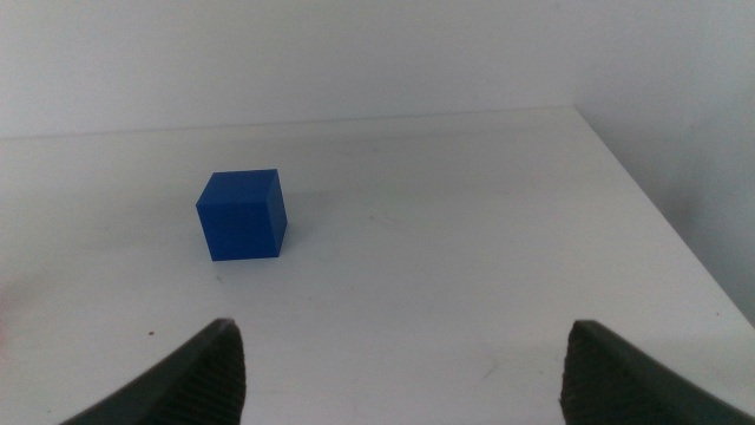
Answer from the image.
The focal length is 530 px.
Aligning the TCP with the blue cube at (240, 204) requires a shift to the left.
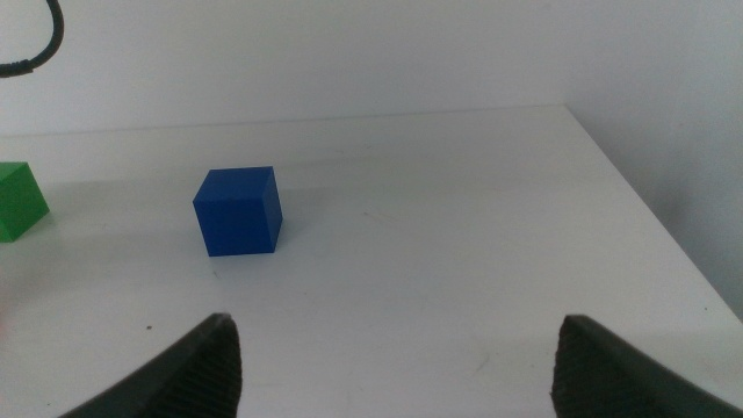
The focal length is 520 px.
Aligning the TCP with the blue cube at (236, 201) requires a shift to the left.
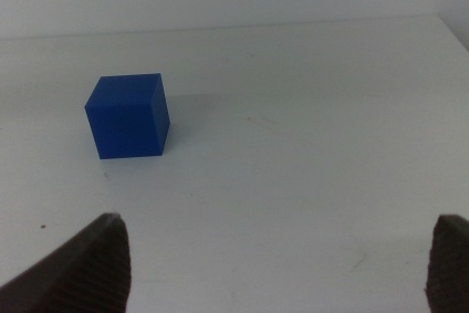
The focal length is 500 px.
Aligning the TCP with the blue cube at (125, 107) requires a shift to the left.
